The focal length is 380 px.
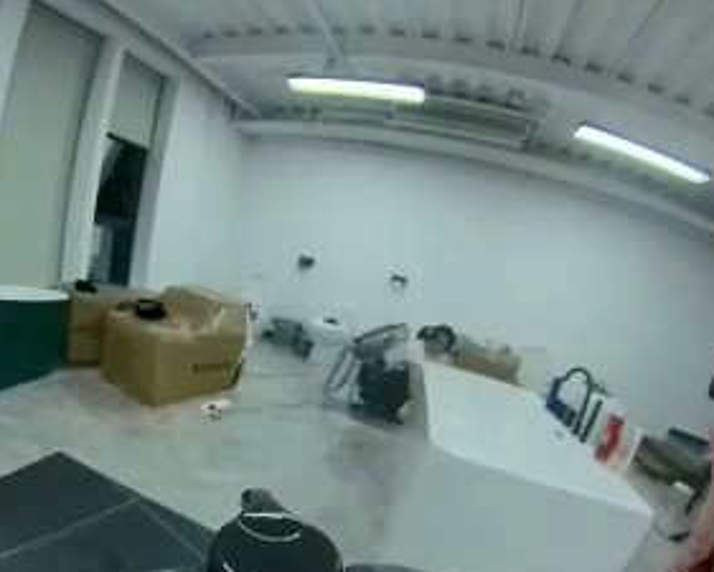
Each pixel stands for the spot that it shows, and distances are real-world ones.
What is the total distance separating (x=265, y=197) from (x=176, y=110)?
151.7 centimetres

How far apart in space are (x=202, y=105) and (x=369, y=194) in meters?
2.070

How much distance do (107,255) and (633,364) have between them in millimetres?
5780

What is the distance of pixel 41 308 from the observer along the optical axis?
1.776 metres

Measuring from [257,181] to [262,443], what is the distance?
12.054 feet

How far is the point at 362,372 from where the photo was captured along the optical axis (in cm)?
300.0

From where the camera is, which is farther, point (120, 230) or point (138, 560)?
point (120, 230)

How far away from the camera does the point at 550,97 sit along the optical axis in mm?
3343

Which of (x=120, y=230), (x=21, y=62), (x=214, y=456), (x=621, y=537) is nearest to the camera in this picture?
(x=621, y=537)

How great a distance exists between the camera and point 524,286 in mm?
4272

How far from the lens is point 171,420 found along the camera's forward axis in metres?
1.856

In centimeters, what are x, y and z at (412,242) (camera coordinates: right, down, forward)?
(62.4, -48.7, 448.1)

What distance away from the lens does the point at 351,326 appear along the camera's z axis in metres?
4.350

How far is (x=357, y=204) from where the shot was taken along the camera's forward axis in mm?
4588

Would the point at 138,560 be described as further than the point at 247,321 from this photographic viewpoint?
No

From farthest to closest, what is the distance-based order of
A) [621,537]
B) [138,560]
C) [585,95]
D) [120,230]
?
[120,230] → [585,95] → [621,537] → [138,560]

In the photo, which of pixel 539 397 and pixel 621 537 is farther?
pixel 539 397

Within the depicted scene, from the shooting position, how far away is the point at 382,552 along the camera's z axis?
1214 mm

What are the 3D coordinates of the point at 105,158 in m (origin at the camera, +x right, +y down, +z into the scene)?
(-2.206, -1.282, 3.105)

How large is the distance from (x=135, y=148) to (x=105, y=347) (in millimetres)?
2237

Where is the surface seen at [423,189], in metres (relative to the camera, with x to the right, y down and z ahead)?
(0.741, -1.082, 4.477)

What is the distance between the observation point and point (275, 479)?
1.600 m

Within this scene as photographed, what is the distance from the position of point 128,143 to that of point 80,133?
2.184 ft
